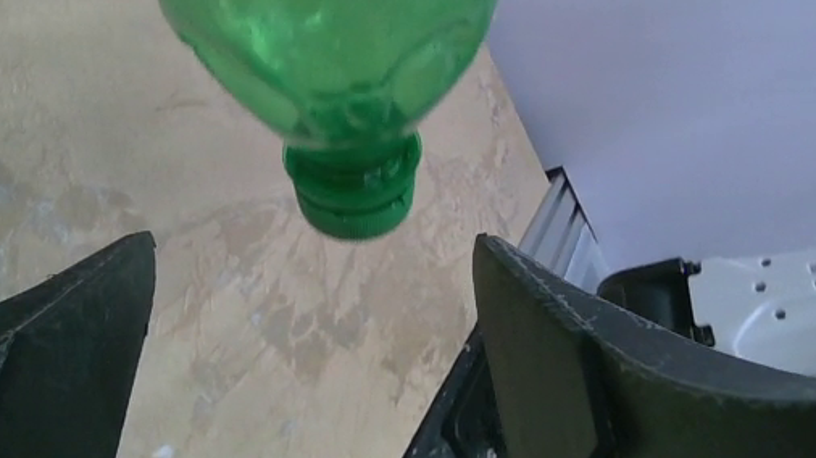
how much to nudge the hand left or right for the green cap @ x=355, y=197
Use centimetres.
About 1.0 centimetres to the right.

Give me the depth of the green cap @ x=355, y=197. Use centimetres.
About 13.5 centimetres from the camera.

